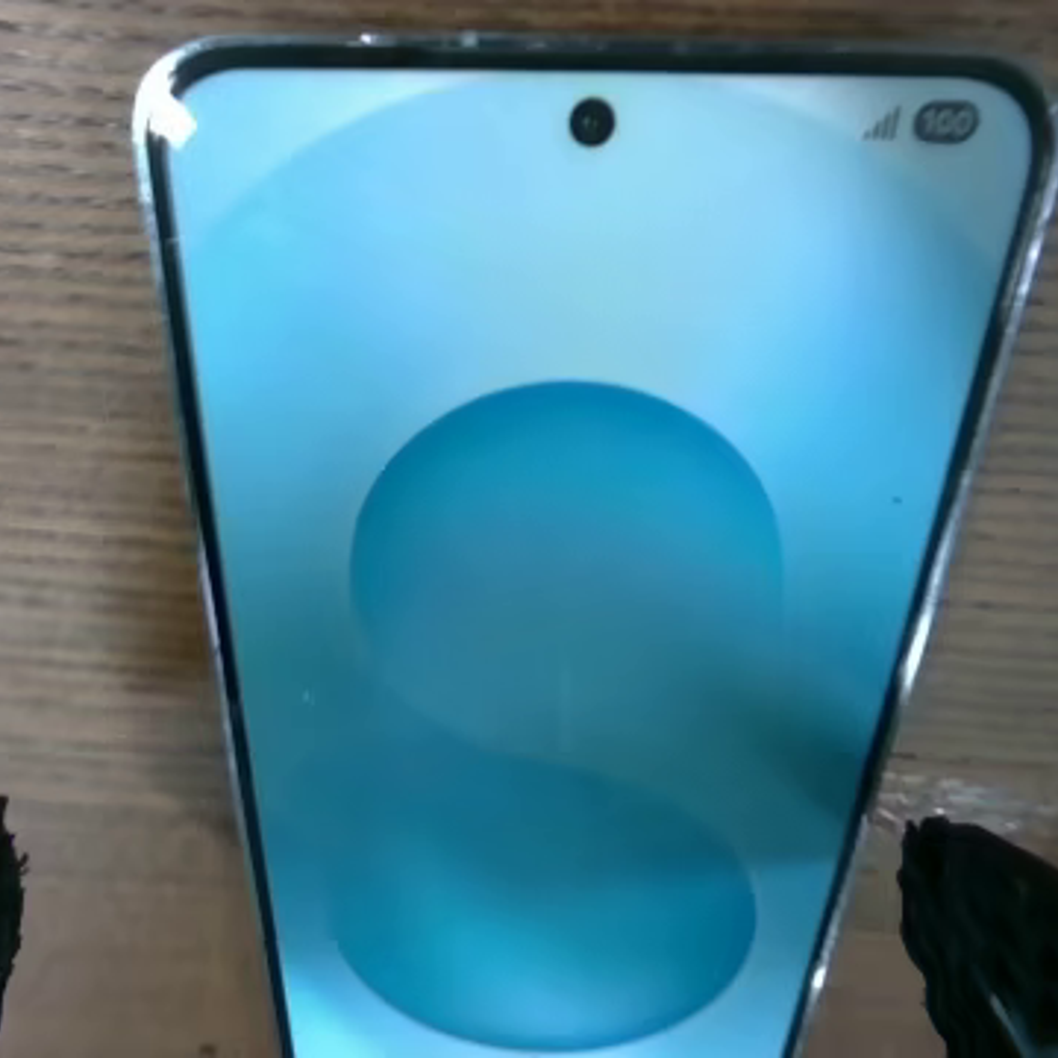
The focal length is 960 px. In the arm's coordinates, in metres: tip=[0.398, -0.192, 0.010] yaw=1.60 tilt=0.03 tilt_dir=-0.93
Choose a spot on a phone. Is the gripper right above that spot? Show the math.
Phone: pixel (592, 289)
Going straight down, the gripper lands at: (474, 805)
Gap right in the picture ≈ 0.009 m
Gap up in the picture ≈ 0.056 m
Picture right, in the arm's axes = (cos(yaw), sin(yaw)) = (cos(1.60), sin(1.60)) = (-0.029, 1.000)
Picture up, in the arm's axes = (-sin(yaw), cos(yaw)) = (-1.000, -0.029)
Move = gap right * picture right + gap up * picture up = 0.009 * (-0.029, 1.000) + 0.056 * (-1.000, -0.029) = (-0.056, 0.007) m
New position = tip + move = (0.398, -0.192) + (-0.056, 0.007) = (0.342, -0.185) m
Distance to move = sqrt((-0.056)^2 + 0.007^2) = 0.056 m
Lined up (within 0.02 m)? 0.056 >= 0.02, so no
